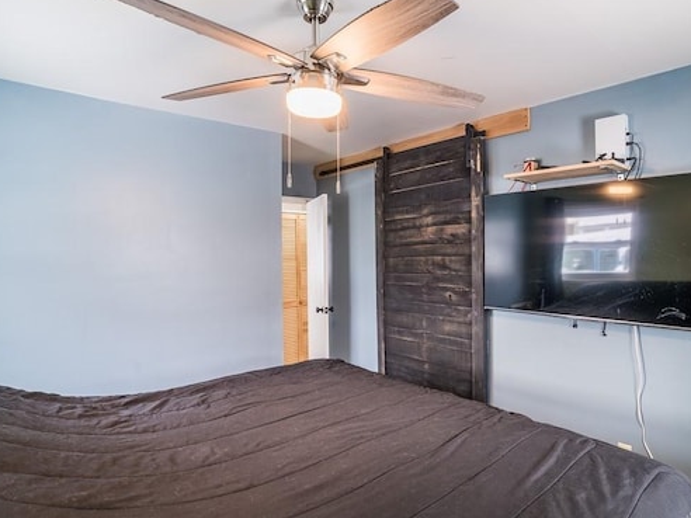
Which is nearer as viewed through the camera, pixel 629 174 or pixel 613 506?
pixel 613 506

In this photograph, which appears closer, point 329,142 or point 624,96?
point 624,96

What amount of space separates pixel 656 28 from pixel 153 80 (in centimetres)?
251

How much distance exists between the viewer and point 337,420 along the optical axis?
1.75 meters

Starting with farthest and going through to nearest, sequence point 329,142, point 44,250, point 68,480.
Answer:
point 329,142, point 44,250, point 68,480

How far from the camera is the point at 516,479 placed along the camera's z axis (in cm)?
126

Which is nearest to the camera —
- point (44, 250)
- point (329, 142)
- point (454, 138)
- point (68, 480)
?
point (68, 480)

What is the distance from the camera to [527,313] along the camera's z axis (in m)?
2.67

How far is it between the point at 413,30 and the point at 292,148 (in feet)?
9.24

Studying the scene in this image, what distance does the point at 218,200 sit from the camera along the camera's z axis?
318 centimetres

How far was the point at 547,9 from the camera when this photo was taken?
1.56m

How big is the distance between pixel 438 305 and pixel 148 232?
2130mm

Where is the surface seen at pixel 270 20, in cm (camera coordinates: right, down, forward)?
(-30, -98, 173)

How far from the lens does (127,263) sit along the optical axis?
112 inches

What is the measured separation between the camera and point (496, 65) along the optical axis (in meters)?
2.08

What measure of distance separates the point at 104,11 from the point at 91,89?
998mm

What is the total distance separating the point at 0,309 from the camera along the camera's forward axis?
2467mm

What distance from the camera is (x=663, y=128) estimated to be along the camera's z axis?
2.10 metres

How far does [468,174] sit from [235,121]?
1764 mm

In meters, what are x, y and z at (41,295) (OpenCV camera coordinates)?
(-1.73, 0.21, 2.58)

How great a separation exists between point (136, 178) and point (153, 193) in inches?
5.1

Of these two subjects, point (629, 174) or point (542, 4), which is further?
point (629, 174)

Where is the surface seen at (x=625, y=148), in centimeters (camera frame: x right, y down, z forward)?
(155, -61, 215)
